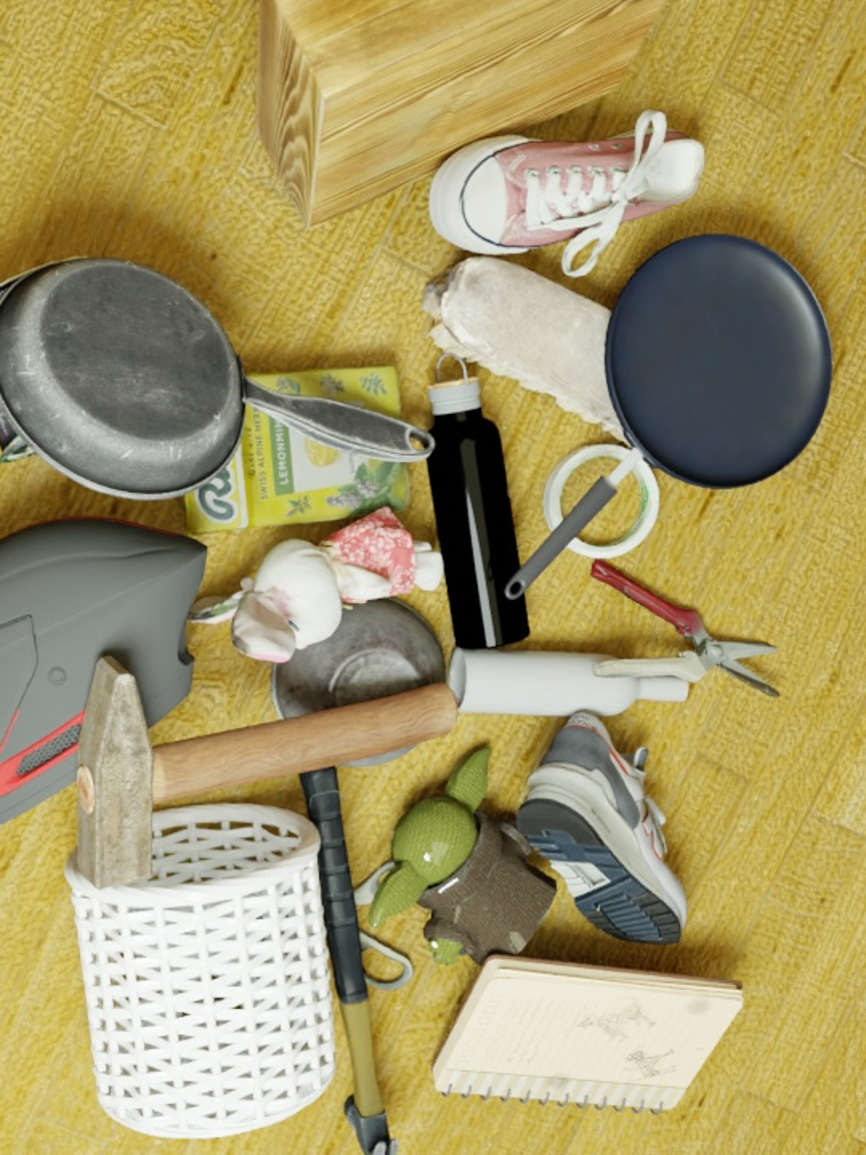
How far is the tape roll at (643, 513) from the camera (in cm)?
120.7
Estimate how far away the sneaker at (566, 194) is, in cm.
110.9
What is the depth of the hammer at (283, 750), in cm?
105.7
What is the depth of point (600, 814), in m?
1.16
